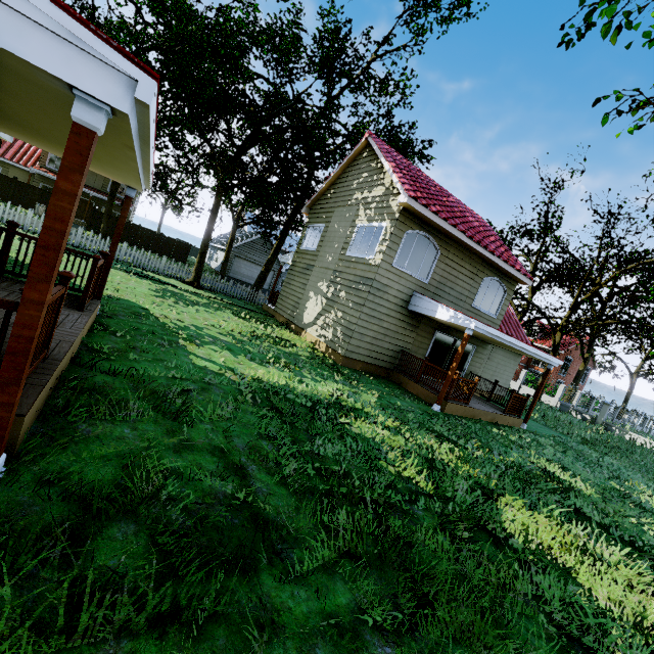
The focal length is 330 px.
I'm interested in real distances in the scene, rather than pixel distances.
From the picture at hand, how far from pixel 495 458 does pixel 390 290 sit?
6.60 metres

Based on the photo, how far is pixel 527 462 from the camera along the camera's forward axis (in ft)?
27.0

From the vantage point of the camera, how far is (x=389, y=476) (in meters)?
4.97

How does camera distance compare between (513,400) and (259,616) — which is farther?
(513,400)

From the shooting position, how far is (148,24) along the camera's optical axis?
2356 cm

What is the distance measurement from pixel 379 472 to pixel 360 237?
1036 centimetres

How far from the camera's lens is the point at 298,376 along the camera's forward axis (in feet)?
28.0

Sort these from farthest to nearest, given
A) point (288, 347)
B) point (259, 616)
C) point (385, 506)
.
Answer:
point (288, 347) → point (385, 506) → point (259, 616)

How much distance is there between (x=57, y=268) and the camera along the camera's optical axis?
2.36 m

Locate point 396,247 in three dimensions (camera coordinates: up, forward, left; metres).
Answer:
(2.88, 11.91, -2.55)

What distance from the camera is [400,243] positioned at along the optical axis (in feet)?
39.1

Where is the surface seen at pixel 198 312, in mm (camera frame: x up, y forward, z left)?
(538, 11867, 4654)

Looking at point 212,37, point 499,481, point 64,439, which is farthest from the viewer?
point 212,37

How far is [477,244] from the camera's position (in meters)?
13.1

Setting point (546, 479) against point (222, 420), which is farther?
point (546, 479)

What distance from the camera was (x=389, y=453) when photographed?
5691mm

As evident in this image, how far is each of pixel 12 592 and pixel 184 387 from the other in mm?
3525

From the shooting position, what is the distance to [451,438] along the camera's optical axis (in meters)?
8.18

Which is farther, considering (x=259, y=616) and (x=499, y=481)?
(x=499, y=481)

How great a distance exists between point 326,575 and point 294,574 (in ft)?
0.96

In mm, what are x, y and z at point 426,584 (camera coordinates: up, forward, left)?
(-2346, 2984, -909)

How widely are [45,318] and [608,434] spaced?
27.5m

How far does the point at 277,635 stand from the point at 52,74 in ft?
12.6
